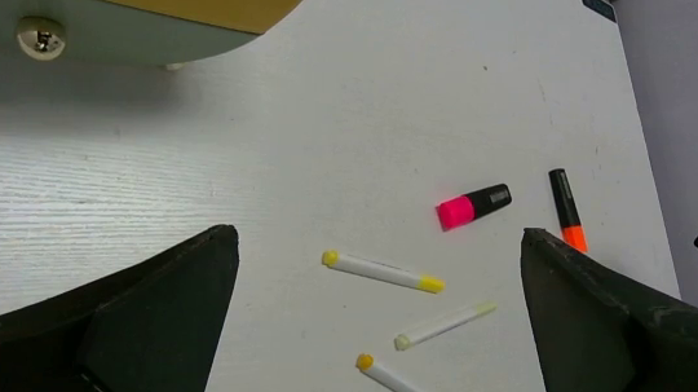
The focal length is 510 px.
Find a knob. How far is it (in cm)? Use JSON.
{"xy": [40, 36], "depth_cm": 25.4}
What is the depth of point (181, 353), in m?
0.11
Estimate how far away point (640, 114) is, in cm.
87.4
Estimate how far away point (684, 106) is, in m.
0.83
